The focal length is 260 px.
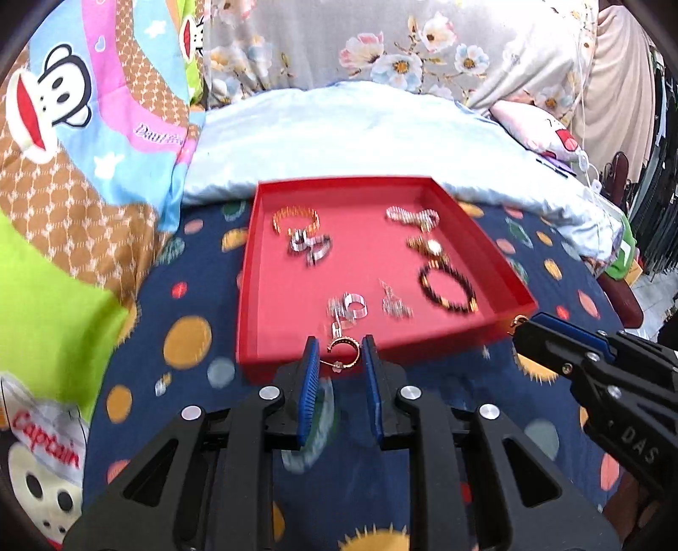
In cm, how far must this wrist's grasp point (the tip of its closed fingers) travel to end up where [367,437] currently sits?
8.4

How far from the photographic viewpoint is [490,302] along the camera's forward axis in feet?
0.777

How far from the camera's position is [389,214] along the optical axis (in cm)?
33.0

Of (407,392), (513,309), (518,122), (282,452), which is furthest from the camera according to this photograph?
(518,122)

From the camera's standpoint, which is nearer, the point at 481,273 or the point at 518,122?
the point at 481,273

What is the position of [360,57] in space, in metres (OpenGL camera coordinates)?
(0.084, 0.861, -0.761)

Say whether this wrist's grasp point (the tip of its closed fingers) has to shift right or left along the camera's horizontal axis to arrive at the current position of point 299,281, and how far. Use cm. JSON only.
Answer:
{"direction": "left", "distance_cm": 3.9}

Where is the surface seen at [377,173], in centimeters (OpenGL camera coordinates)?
(5.6, 15.0, -35.8)

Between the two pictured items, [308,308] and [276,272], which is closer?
[308,308]

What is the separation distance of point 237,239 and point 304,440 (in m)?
0.274

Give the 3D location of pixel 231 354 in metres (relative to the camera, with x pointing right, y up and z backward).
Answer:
(-0.089, -0.065, -0.195)

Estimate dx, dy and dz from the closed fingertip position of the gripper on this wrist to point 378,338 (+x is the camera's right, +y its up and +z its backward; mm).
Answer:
(33, -18, -81)

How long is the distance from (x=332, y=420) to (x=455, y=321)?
0.142 meters

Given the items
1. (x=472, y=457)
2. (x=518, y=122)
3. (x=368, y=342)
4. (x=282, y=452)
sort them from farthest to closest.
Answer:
(x=518, y=122), (x=282, y=452), (x=368, y=342), (x=472, y=457)

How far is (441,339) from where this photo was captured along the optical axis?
16.7cm

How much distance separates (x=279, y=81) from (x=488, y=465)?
3.861 ft

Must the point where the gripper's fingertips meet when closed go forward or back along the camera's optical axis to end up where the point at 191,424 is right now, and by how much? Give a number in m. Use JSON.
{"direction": "back", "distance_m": 0.072}

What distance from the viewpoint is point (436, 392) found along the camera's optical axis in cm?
17.7

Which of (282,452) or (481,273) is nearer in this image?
(282,452)

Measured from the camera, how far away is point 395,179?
1.087ft

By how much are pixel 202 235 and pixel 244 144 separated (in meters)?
0.224

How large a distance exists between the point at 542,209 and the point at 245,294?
53.7 cm

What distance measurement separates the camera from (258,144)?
423 mm

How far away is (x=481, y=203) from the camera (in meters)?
0.385

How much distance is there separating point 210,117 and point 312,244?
647 mm

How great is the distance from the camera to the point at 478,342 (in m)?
0.195

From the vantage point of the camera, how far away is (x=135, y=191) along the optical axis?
0.844ft
